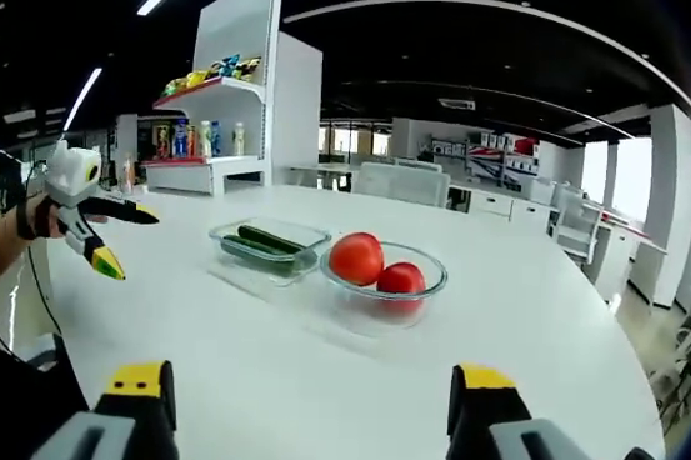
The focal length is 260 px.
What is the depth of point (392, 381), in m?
0.223
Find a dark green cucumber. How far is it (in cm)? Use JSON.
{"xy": [248, 233], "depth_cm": 48.7}
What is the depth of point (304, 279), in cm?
42.3
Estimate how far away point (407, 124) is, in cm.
639.4
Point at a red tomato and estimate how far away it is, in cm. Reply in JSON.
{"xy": [355, 255], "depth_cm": 31.8}
